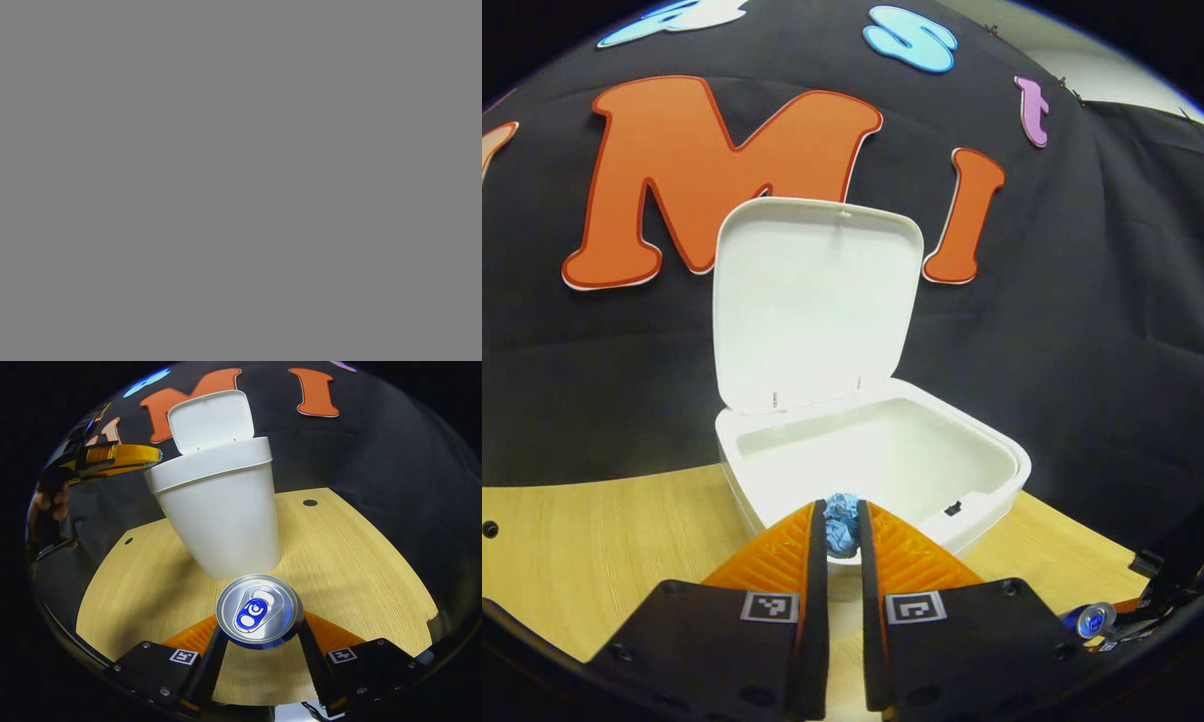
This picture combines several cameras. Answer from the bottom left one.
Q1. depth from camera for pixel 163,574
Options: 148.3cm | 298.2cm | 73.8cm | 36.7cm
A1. 36.7cm

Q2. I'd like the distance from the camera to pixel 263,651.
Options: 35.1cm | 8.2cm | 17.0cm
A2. 17.0cm

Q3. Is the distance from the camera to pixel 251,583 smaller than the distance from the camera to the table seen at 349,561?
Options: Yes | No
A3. Yes

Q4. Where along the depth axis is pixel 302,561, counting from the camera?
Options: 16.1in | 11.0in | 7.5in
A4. 11.0in

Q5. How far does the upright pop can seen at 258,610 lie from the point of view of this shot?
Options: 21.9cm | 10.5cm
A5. 10.5cm

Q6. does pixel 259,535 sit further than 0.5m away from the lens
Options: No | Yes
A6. No

